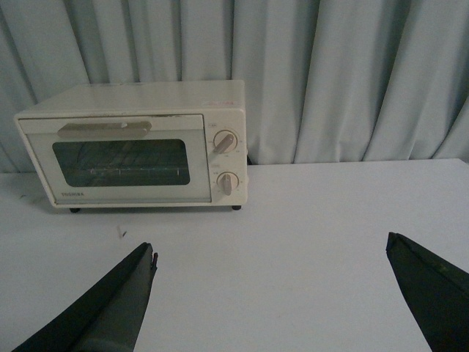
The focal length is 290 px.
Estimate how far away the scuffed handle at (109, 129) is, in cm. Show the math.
Actual span ~ 12.7 cm
Opposite edges: (60, 129), (149, 129)
Apparent span = 149 - 60 = 89 px
Distance = focal length * actual span / apparent span = 290 * 12.7 / 89 = 41.4 cm
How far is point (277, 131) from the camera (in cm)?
62.4
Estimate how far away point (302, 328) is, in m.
0.343
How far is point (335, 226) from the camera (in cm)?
49.6
